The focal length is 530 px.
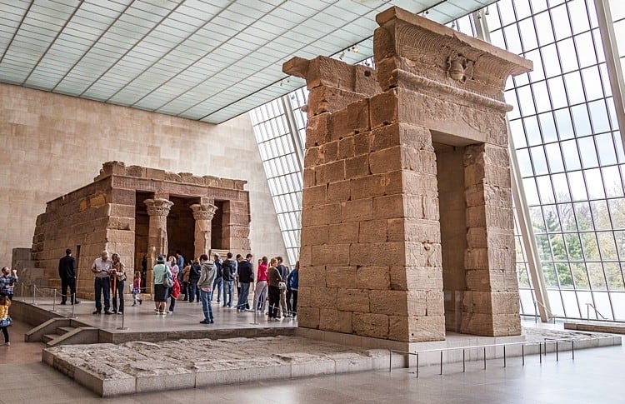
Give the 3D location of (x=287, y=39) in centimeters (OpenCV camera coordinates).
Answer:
(-96, -633, 2083)

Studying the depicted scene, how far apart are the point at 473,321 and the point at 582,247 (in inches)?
461

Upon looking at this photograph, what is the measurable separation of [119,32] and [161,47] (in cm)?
183

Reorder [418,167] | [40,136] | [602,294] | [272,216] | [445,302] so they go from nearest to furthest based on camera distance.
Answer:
[418,167], [445,302], [602,294], [40,136], [272,216]

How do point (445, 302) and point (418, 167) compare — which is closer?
point (418, 167)

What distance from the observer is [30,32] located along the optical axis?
20.0 meters

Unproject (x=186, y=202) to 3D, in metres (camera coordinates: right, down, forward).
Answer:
(-5.36, 0.00, 22.67)

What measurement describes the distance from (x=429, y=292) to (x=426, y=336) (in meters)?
0.74

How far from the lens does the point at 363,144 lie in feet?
33.1

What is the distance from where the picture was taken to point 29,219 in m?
25.5

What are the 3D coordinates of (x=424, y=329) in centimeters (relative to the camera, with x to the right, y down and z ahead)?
(189, 215, 902)

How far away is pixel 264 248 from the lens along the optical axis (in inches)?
1314

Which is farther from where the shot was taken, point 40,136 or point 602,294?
point 40,136

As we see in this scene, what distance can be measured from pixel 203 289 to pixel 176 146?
2095 centimetres

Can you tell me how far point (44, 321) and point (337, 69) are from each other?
9365 mm

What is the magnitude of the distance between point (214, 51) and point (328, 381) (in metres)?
17.6

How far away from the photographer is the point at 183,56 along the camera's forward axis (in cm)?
2238

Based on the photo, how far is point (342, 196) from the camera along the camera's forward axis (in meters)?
10.5

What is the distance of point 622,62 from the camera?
16734 millimetres

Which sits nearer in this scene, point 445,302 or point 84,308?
point 445,302

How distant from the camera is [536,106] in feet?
65.1

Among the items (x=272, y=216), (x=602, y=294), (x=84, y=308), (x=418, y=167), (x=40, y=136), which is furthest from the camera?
(x=272, y=216)

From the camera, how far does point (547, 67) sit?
62.9ft
